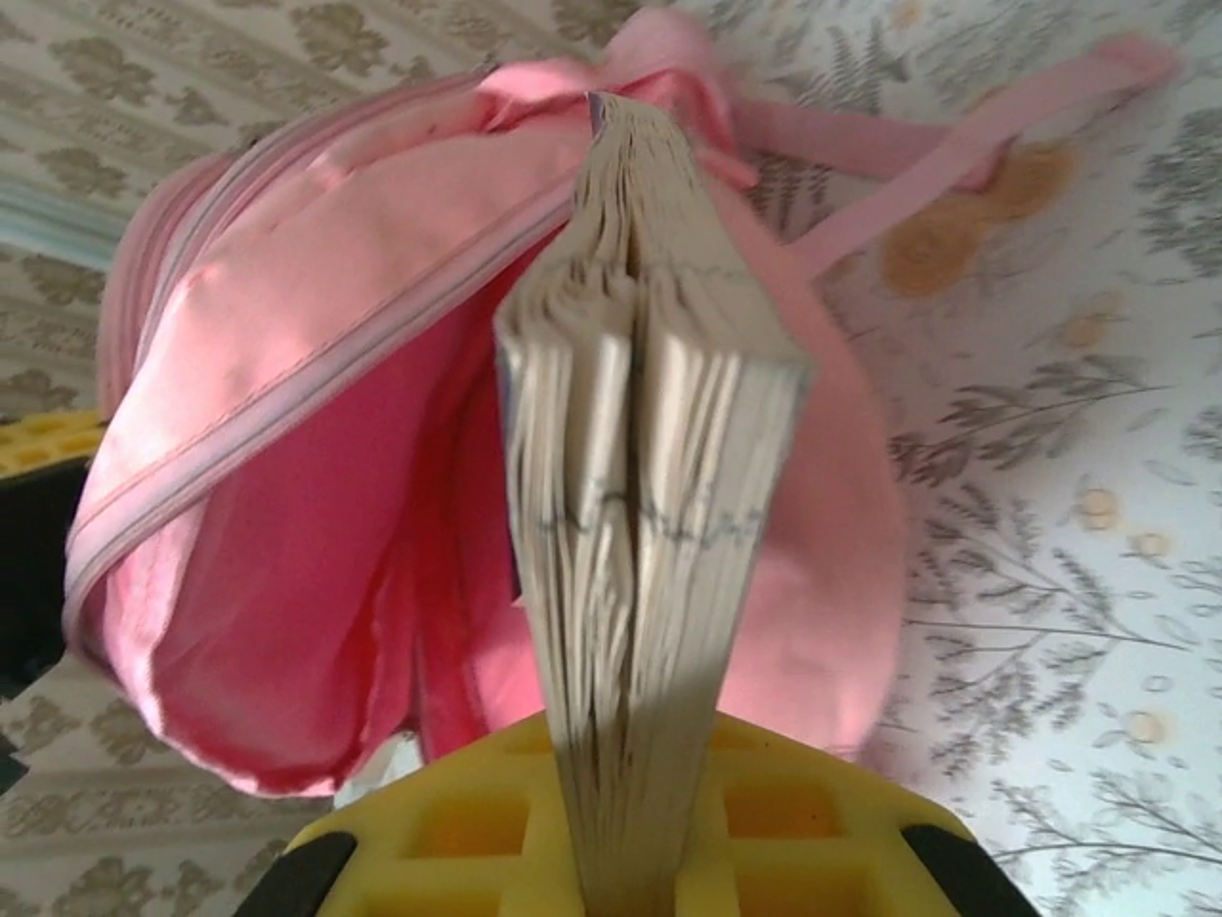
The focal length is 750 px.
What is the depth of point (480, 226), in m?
0.18
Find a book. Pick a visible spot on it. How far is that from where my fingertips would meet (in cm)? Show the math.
Where the fingertips would meet: pixel (626, 742), depth ≈ 9.3 cm
Book: pixel (655, 377), depth ≈ 5.1 cm
Forward = object depth - fingertip depth = 5.1 - 9.3 = -4.2 cm
Right of the fingertips ≈ 0.1 cm
Down from the fingertips ≈ -4.1 cm
Distance = √(forward² + right² + down²) = √((-4.2)² + 0.1² + (-4.1)²) = 5.9 cm
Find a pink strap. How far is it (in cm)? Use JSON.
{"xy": [1131, 62], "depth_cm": 26.2}
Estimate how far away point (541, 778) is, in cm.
7.2
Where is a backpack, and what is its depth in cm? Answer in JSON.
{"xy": [252, 281], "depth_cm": 16.9}
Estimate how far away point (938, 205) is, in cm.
31.1
